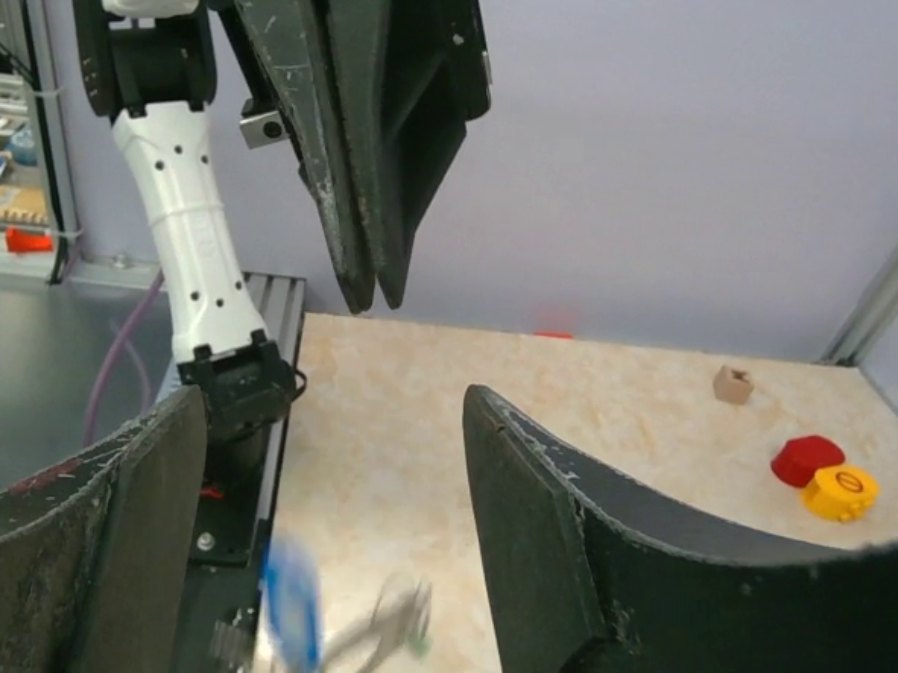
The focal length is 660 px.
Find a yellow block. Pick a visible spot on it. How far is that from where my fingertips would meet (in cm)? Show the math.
Where the fingertips would meet: at (335, 403), depth ≈ 14.9 cm
Yellow block: at (842, 491), depth ≈ 61.6 cm
Forward = object depth - fingertip depth = 61.6 - 14.9 = 46.7 cm
Right of the fingertips ≈ 46.9 cm
Down from the fingertips ≈ 14.9 cm
Total distance = √(forward² + right² + down²) = √(46.7² + 46.9² + 14.9²) = 67.8 cm
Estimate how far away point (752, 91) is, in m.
0.678
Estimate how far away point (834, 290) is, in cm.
82.2
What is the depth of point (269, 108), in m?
0.194
